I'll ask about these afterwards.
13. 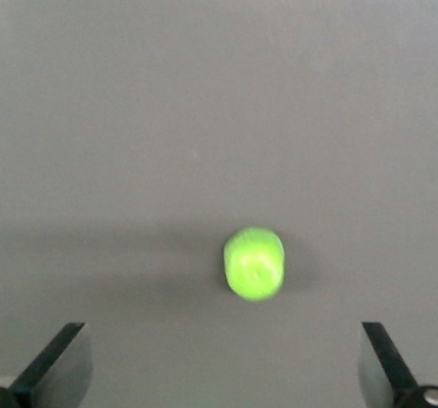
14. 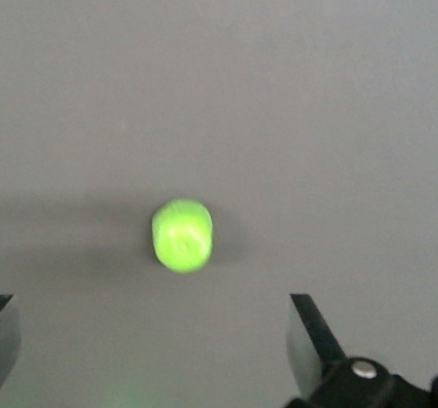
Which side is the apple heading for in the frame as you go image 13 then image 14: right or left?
left
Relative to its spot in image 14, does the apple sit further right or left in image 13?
right
